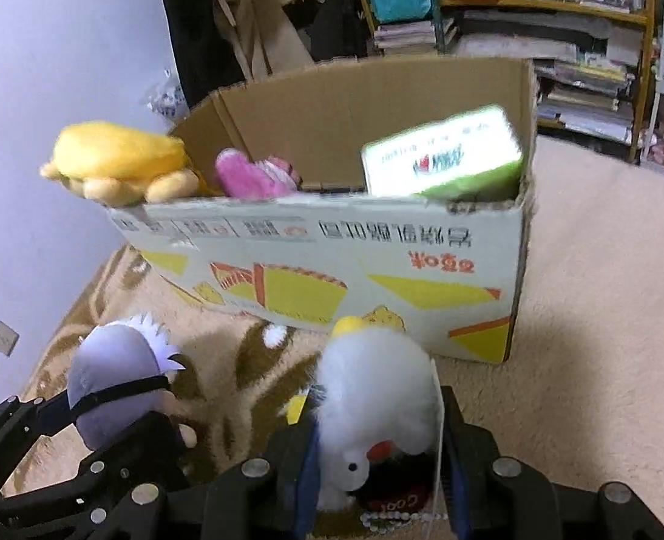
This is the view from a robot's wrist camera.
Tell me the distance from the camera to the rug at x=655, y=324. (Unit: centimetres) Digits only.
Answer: 15.8
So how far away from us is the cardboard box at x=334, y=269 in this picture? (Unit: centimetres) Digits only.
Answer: 16.3
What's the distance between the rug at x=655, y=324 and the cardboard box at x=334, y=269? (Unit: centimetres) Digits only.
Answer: 19.0
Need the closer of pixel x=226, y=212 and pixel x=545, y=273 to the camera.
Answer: pixel x=226, y=212
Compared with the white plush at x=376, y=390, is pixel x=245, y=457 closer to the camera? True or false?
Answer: false
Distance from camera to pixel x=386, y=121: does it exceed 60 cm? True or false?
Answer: false
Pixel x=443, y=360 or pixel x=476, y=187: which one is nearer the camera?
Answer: pixel x=476, y=187
